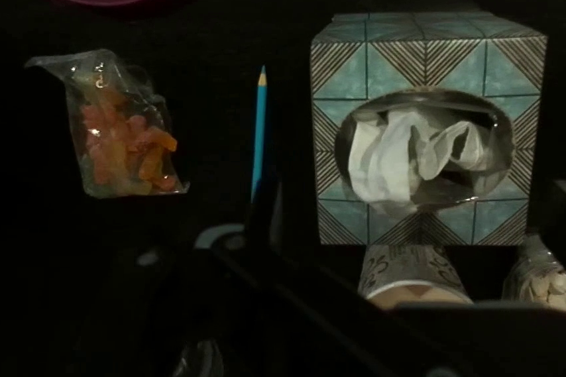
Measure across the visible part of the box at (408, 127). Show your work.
Physical size: about 10.9 cm
Edges: (313, 127), (536, 127)
Apparent size = 536 - 313 = 223 px
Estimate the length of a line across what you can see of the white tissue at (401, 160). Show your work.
Physical size: about 7.2 cm
Edges: (348, 167), (488, 151)
Apparent size = sqrt((488 - 348)^2 + (167 - 151)^2) = 141 px
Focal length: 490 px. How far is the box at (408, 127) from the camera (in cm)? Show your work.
Distance = focal length * physical size / apparent size = 490 * 10.9 / 223 = 24.0 cm
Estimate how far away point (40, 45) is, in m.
0.381
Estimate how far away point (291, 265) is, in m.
0.100
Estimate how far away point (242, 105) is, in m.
0.383
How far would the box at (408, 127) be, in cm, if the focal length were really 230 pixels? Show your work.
Distance = focal length * physical size / apparent size = 230 * 10.9 / 223 = 11.2 cm
